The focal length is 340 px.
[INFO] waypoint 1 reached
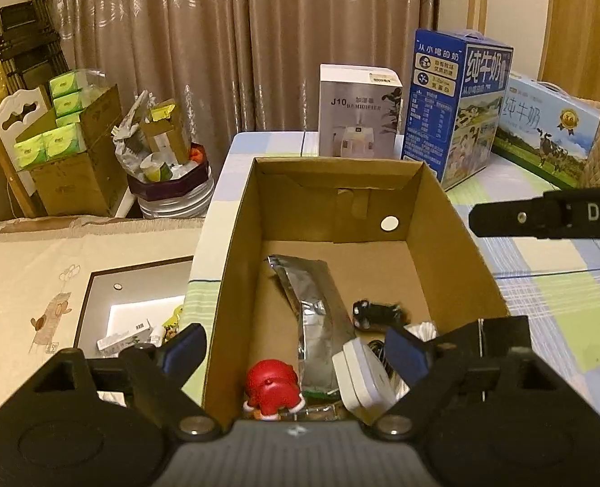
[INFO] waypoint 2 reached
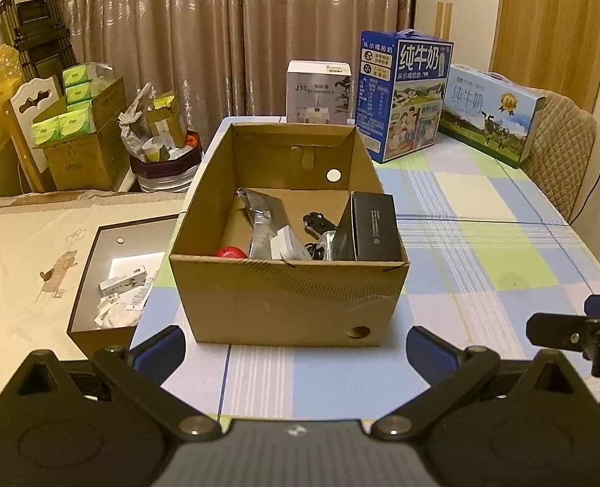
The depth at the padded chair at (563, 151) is 0.854 m.
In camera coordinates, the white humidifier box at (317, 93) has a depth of 0.653 m.
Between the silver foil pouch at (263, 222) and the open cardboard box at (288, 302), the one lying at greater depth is the silver foil pouch.
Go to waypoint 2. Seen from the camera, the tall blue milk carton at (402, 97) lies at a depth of 0.619 m.
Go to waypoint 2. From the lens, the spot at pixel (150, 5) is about 1.268 m away.
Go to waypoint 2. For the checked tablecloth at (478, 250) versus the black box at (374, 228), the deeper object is the checked tablecloth.
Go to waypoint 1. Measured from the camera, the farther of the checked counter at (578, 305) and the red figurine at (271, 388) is the checked counter.
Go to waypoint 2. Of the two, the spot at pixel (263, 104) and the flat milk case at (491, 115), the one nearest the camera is the flat milk case at (491, 115).
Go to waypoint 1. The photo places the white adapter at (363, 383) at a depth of 0.225 m.
